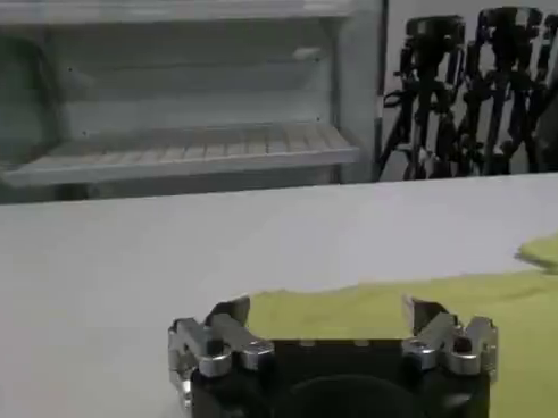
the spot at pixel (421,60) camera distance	108.9 cm
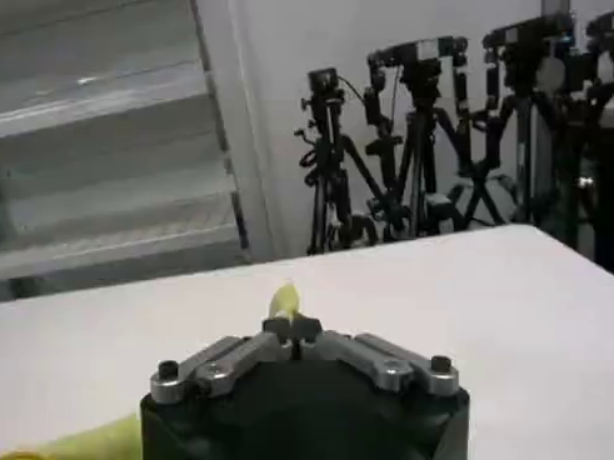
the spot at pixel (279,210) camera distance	159.2 cm
